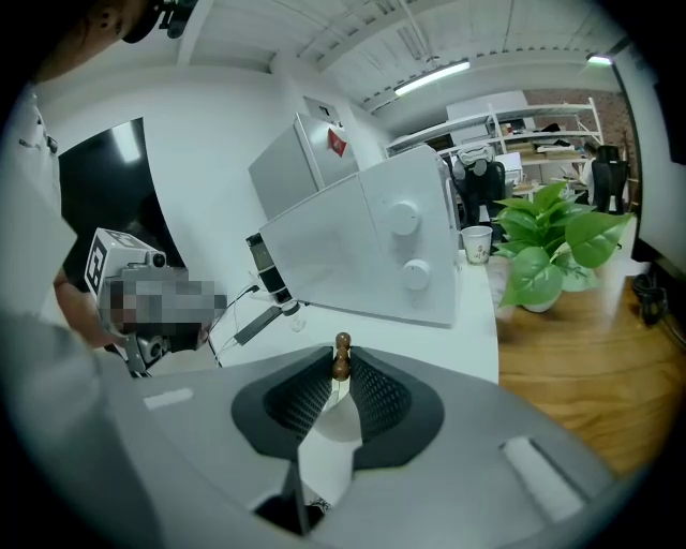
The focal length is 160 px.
Work out how far pixel (404, 240) is from pixel (362, 186). Use centimetres.
9.0 centimeters
How much deeper does pixel (213, 290) sit in the image than the point at pixel (341, 349) in centimetres?
70.4 centimeters
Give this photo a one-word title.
Workspace
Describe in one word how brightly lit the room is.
Bright
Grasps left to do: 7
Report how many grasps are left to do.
7 grasps
What's the straight distance from the point at pixel (341, 349) over to pixel (328, 245) in centimetres?
21.3 centimeters
Distance from camera to pixel (267, 251): does it exceed 20 centimeters? Write 1 for yes and 0 for no.
1
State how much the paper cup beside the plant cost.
The photo can't tell me what the cup cost.
